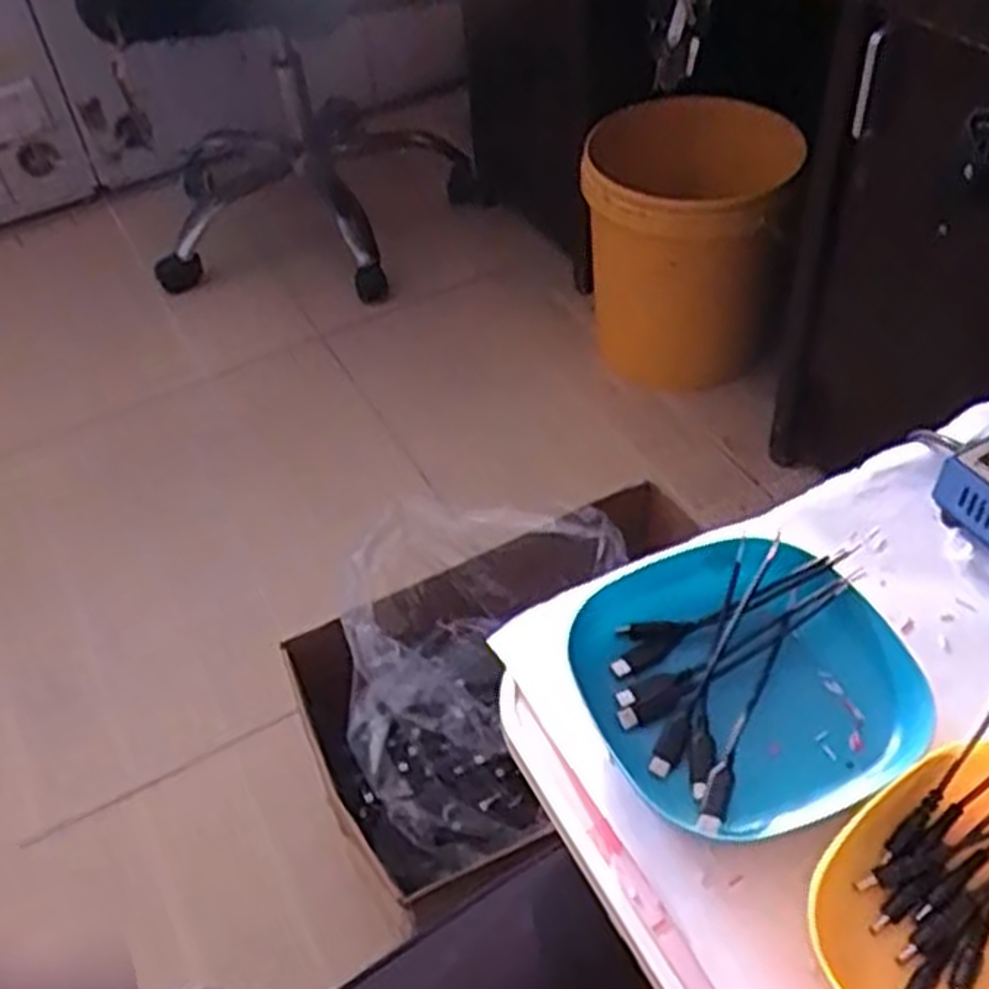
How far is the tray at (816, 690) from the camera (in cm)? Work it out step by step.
Endpoints: (614, 760), (882, 615)
Actual size ≈ 13.8 cm
Size in the image = √((882 - 614)² + (760 - 615)²) = 305 px
Focal length ≈ 1010 px
Depth = focal length × actual size / size in the image = 1010 × 13.8 / 305 = 45.7 cm
